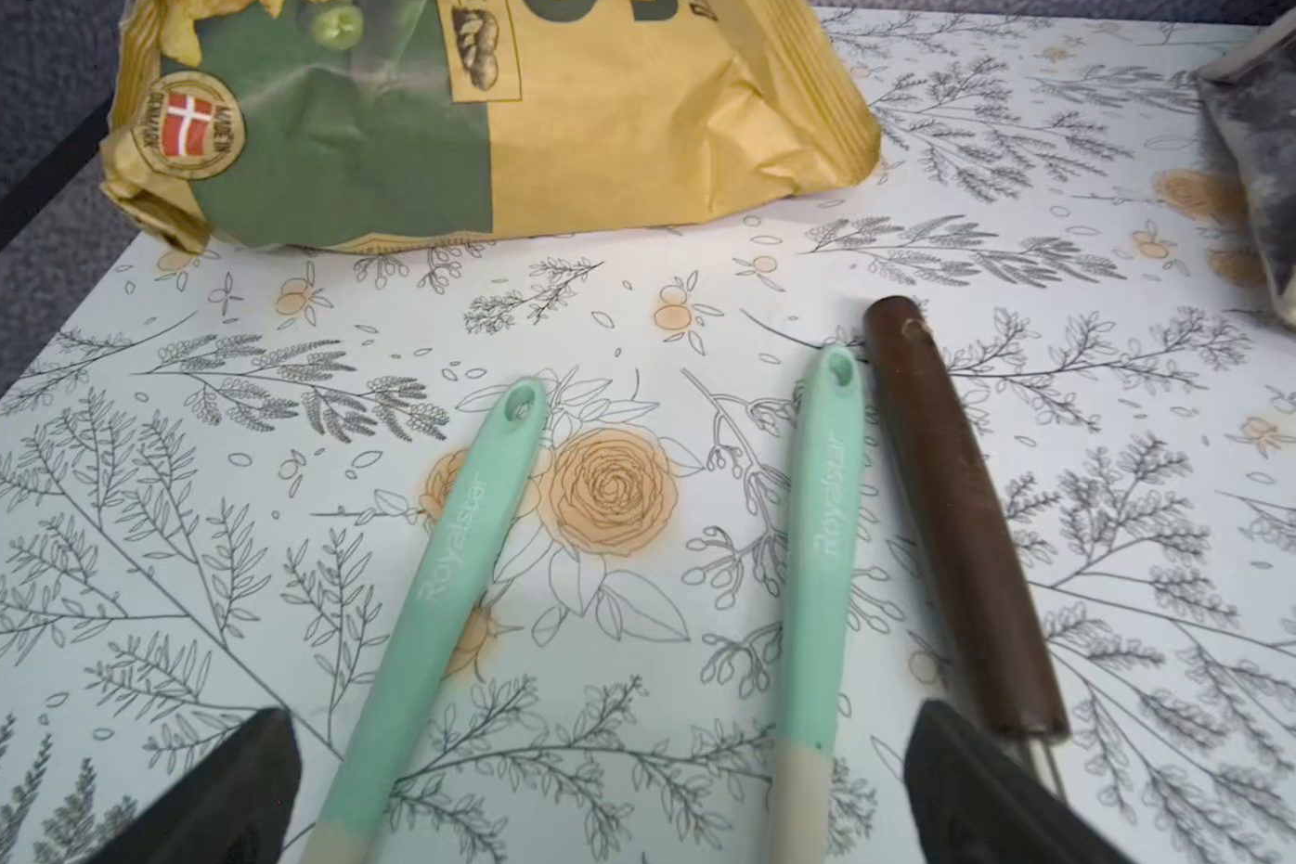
Q: If you measured the wooden handle at pixel <982, 586> with a tape, what would you get along its longest side? Use cm. Leave out the unit.
A: 11.3
